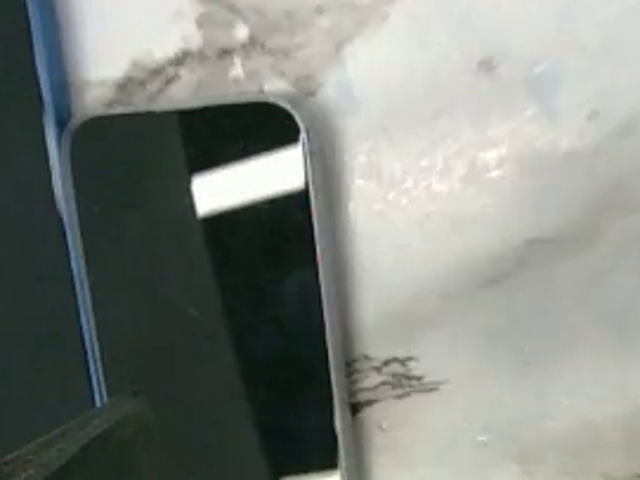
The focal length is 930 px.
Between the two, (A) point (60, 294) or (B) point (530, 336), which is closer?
(B) point (530, 336)

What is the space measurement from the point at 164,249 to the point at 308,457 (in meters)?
0.07

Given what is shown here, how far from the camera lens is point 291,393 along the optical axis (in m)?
0.25

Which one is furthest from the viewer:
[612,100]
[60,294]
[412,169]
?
[60,294]

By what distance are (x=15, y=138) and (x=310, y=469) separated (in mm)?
119

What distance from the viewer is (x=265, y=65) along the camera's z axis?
0.24 meters

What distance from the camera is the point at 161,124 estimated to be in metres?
0.25

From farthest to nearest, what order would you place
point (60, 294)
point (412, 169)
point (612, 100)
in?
point (60, 294) → point (412, 169) → point (612, 100)

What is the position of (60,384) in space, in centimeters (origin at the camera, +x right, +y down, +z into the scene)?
(-7.3, 4.1, 27.3)

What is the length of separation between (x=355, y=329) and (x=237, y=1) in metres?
0.09

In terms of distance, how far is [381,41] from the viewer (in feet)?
0.76

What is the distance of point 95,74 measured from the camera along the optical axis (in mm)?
264

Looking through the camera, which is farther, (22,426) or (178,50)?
(22,426)

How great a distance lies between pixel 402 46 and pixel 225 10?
4.8 cm

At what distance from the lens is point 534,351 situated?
228mm

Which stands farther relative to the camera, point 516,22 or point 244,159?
point 244,159

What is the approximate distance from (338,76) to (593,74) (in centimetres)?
6.4

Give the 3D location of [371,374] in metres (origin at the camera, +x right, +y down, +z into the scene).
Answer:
(0.014, 0.036, 0.246)

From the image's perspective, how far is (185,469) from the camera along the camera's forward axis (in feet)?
0.86

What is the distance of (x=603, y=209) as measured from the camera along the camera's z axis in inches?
8.53

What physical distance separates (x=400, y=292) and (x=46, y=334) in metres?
0.10

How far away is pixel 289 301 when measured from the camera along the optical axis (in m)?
0.24

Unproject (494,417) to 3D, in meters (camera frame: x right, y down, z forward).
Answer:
(0.045, 0.046, 0.234)
